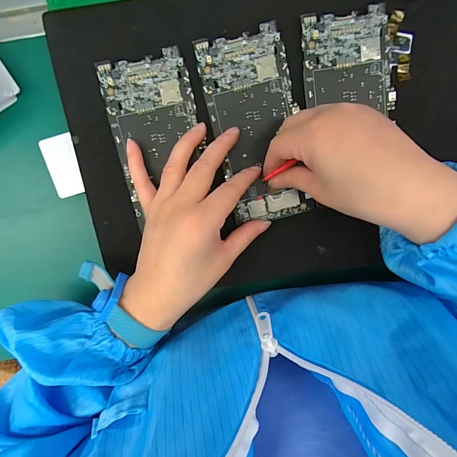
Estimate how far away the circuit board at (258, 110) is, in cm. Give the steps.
Opposite edges: (234, 38), (278, 219)
Real size ≈ 15.9 cm
Size in the image = sqrt((278 - 234)^2 + (219 - 38)^2) = 186 px
Focal length ≈ 300 px
Distance = focal length * real size / size in the image = 300 * 15.9 / 186 = 25.6 cm
